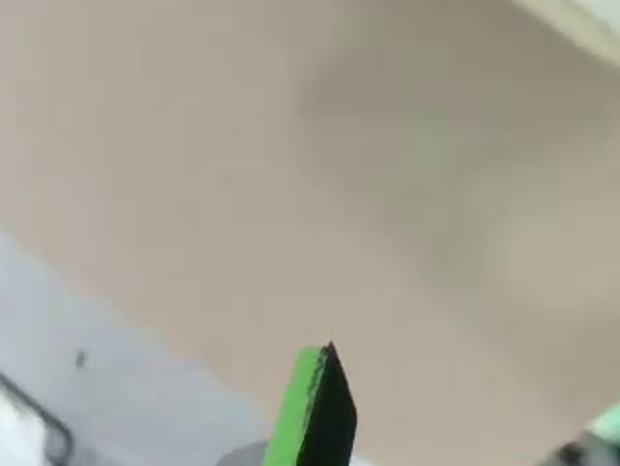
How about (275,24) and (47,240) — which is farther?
(47,240)

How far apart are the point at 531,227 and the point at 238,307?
9.29 inches

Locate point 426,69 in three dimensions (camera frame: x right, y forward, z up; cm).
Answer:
(7.0, 42.2, 10.0)

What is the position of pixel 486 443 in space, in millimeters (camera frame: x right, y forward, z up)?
(151, 601, -190)

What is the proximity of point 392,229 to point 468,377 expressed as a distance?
15.4cm

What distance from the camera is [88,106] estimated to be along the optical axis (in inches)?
19.20

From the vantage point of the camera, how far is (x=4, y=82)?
49.4cm

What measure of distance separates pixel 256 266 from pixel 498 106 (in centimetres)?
21.8

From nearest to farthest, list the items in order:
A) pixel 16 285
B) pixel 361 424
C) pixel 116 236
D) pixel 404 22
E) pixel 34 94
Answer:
pixel 404 22 → pixel 34 94 → pixel 116 236 → pixel 361 424 → pixel 16 285

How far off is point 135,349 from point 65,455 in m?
0.673

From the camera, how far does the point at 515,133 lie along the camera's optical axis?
433 millimetres

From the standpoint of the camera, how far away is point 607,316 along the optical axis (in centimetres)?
50.0

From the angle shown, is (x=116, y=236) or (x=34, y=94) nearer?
(x=34, y=94)

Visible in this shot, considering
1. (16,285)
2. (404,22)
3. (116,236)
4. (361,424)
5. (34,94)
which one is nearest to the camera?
(404,22)

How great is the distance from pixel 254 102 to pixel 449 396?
292 millimetres

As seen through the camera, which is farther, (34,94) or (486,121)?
(34,94)

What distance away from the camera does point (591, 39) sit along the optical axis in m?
0.304

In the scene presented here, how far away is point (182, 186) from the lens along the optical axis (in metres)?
0.508

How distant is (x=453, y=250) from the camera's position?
0.493 meters

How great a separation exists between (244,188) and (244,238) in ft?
0.142

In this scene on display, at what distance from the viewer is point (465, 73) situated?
418mm

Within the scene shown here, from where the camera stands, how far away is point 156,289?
571 mm

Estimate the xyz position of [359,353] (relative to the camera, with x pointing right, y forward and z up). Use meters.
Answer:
(0.038, 0.565, -0.098)
